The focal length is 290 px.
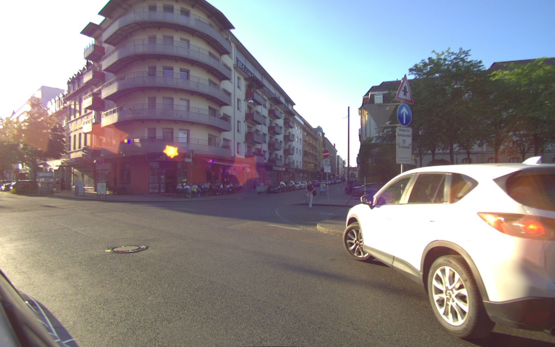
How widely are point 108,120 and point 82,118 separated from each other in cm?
1409

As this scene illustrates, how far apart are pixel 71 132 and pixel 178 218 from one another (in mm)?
39667

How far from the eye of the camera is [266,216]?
43.3ft

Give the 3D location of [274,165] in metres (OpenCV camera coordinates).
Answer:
(0.27, -1.19, 48.25)

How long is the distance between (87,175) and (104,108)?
32.8ft

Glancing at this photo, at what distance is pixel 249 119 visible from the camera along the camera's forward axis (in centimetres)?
3922

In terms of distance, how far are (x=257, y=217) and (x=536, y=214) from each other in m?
11.1

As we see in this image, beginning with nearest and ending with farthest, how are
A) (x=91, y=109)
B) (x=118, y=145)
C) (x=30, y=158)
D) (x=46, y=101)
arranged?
(x=118, y=145)
(x=91, y=109)
(x=30, y=158)
(x=46, y=101)

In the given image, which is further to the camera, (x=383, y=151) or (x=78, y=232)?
(x=383, y=151)

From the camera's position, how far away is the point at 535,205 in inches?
86.6

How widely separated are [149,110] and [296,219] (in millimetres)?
19164

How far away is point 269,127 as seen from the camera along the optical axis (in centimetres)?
4886

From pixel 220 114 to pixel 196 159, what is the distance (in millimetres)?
6652

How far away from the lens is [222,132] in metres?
31.8

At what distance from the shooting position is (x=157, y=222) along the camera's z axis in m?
10.4

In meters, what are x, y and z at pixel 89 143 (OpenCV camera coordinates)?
(-23.16, -3.58, 36.28)

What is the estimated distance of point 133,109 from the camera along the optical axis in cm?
2730

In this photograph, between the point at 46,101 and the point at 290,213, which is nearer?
the point at 290,213

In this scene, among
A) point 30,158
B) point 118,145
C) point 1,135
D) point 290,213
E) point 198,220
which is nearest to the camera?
point 198,220

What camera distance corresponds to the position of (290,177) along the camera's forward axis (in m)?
64.0

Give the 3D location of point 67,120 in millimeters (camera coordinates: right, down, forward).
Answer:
(-30505, -7453, 42732)

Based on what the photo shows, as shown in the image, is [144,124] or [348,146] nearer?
[144,124]

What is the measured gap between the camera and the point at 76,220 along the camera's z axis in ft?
34.0
